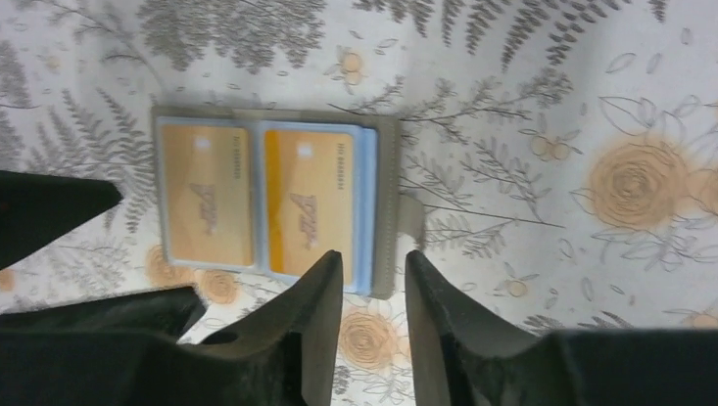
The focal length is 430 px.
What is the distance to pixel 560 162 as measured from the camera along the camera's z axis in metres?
0.20

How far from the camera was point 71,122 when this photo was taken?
297 mm

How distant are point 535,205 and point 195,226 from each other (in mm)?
199

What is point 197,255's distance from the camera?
27.1 centimetres

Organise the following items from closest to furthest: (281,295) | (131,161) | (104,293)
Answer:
1. (281,295)
2. (131,161)
3. (104,293)

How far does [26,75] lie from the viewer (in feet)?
0.98

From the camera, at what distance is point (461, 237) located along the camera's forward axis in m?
0.23

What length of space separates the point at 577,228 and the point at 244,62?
202mm

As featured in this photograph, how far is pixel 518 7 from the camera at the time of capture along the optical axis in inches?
7.64

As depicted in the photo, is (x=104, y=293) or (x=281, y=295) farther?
(x=104, y=293)

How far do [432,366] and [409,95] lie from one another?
16.9cm

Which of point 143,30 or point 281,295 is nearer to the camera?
point 281,295

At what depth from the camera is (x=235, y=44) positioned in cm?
24.4

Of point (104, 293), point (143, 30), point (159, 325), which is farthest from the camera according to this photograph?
point (104, 293)

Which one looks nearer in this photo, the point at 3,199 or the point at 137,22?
the point at 3,199

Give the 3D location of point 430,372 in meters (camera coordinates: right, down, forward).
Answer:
(0.013, 0.031, 0.077)

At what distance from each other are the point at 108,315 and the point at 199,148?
0.434 ft

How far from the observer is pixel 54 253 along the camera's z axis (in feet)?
1.09

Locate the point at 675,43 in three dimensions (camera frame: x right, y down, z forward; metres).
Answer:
(0.138, -0.069, 0.178)

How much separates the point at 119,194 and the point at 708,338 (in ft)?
0.80

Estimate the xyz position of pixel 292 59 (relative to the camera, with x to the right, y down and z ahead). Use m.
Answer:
(-0.036, -0.079, 0.235)

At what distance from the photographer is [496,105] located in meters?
0.21

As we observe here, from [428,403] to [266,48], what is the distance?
0.693 ft
